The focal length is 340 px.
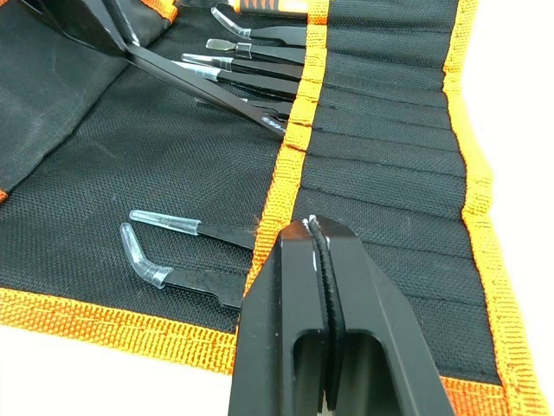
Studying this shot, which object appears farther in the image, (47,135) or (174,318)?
(47,135)

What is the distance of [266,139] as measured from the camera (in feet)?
0.411

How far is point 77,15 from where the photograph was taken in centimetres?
11.6

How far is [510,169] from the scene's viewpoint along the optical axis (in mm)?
121

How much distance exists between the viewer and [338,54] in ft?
0.518

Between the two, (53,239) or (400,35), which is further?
(400,35)

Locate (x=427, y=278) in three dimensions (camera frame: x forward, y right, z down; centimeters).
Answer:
(9.8, 4.2, 2.1)

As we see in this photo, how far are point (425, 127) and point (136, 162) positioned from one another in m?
0.116

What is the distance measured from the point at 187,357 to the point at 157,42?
0.468 feet

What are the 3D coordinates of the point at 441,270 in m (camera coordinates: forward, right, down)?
(0.098, 0.047, 0.019)

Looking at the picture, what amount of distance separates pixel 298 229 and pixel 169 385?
0.167 ft

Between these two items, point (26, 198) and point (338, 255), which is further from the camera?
point (26, 198)

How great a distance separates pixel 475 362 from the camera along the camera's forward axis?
0.275 feet

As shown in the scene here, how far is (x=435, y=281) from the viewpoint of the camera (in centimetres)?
9.7

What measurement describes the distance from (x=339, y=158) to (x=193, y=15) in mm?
113

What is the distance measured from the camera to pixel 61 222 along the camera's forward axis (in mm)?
110

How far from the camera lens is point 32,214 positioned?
11.3 cm
